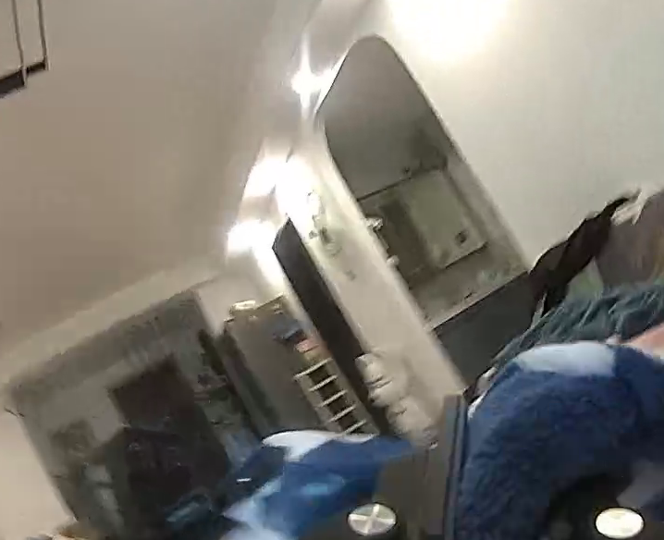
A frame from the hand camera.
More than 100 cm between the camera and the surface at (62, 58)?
yep

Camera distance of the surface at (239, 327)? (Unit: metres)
The surface at (239, 327) sits about 4.802 m away.

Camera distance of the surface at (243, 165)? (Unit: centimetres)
Roughly 399.1 cm from the viewpoint.

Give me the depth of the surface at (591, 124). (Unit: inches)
68.8 in, roughly.

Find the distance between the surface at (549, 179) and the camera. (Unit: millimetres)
Looks like 2015 mm.

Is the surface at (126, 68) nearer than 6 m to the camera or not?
yep

